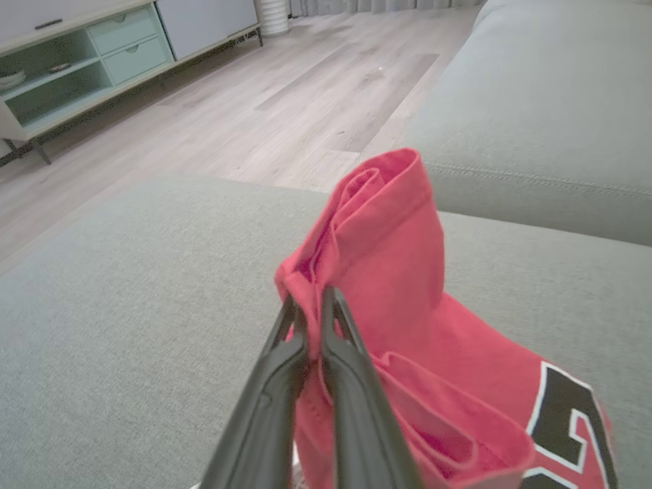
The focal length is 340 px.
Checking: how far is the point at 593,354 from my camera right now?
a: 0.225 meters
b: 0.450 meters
a
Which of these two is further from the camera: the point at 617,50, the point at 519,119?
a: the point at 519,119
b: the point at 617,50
b
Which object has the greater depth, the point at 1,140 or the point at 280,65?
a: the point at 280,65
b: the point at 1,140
a
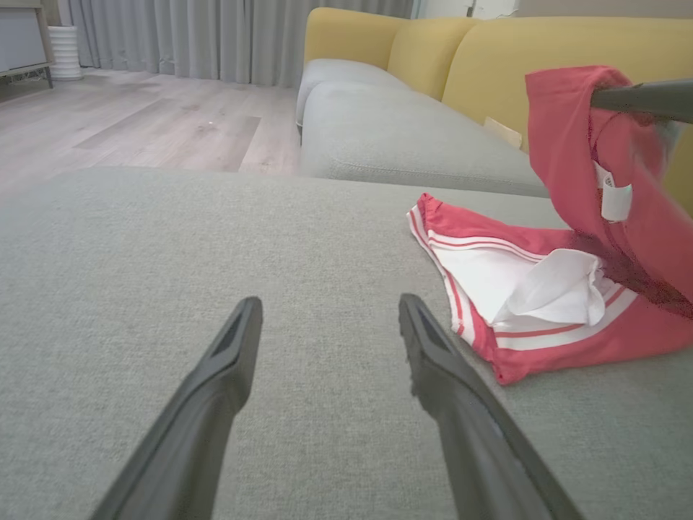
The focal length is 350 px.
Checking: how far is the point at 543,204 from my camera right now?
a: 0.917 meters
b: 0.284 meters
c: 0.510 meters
c
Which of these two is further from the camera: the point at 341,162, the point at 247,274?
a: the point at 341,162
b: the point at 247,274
a
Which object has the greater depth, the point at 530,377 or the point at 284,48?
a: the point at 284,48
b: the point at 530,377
a
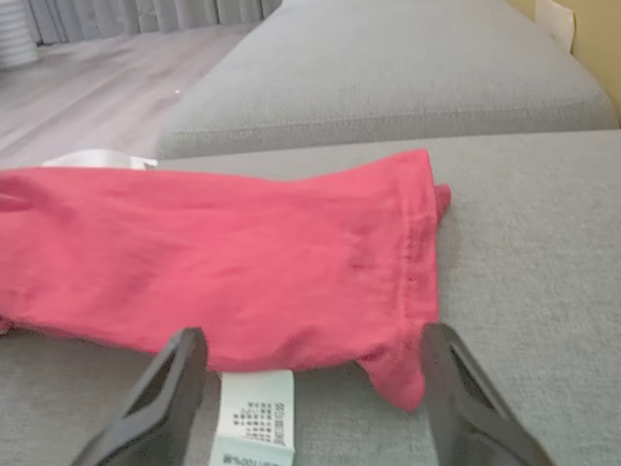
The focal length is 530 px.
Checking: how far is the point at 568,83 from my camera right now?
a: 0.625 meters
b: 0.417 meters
a
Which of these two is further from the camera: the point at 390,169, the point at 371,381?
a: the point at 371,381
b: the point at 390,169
b
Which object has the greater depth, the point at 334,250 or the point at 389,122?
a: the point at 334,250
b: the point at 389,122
b
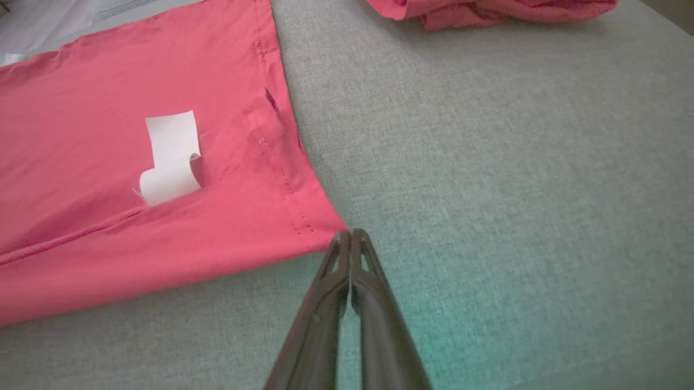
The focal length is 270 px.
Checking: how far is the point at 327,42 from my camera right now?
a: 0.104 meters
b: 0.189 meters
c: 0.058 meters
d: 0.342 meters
b
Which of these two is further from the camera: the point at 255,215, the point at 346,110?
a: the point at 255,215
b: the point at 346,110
b
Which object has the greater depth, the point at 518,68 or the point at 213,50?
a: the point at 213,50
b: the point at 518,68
a
